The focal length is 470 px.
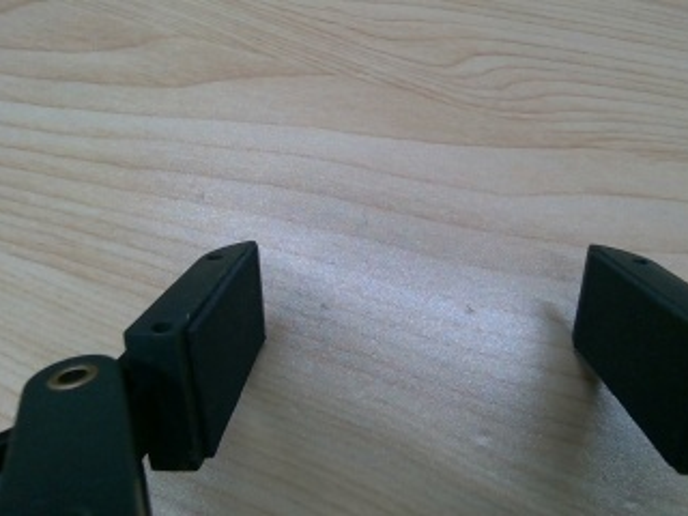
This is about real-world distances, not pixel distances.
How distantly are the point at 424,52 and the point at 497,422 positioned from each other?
5.48 inches

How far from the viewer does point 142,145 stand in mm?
174

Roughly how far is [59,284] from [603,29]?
22.2cm

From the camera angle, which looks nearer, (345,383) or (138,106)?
(345,383)

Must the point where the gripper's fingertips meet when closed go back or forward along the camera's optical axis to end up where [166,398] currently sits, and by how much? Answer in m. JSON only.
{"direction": "back", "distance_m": 0.036}

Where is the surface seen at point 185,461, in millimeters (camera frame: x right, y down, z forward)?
(-26, 34, 79)

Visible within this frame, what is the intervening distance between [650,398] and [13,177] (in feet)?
0.67

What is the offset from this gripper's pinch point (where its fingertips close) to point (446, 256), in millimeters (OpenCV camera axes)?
(14, -9, 33)

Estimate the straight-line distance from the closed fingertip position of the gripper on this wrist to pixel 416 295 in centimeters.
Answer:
3.0

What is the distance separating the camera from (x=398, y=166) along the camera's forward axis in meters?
0.16

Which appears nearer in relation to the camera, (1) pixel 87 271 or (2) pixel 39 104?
(1) pixel 87 271

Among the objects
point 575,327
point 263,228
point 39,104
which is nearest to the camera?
point 575,327

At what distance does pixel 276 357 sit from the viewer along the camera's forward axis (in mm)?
138

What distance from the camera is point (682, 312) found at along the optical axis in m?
0.07

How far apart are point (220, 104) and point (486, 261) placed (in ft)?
0.37

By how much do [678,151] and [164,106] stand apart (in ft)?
0.61

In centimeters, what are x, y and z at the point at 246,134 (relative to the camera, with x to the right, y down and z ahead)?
(-3.5, -4.5, 17.2)

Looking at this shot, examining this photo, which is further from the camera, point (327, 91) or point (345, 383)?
point (327, 91)

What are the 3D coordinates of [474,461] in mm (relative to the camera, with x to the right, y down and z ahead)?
(35, 54, 121)

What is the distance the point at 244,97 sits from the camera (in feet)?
0.59

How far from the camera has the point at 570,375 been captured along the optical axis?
0.417ft

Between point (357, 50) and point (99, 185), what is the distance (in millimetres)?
108

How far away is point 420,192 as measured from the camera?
15.5 cm

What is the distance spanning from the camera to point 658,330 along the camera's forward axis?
0.08 m

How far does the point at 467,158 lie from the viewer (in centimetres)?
15.9

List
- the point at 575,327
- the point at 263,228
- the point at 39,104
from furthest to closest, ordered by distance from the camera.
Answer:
the point at 39,104 > the point at 263,228 > the point at 575,327

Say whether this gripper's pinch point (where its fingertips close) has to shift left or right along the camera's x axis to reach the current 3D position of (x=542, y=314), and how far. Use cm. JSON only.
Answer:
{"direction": "right", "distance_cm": 4.1}
